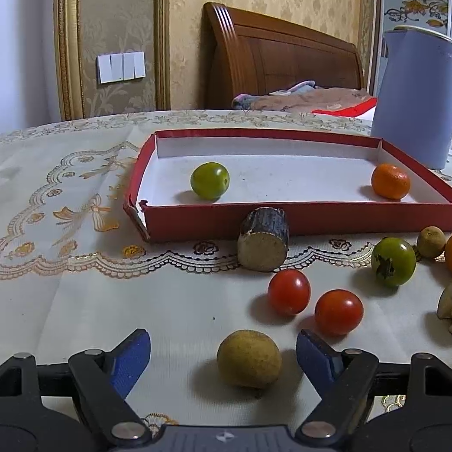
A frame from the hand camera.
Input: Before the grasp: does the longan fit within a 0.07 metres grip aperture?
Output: Yes
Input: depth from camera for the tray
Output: 0.239 metres
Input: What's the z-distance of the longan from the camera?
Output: 0.137 metres
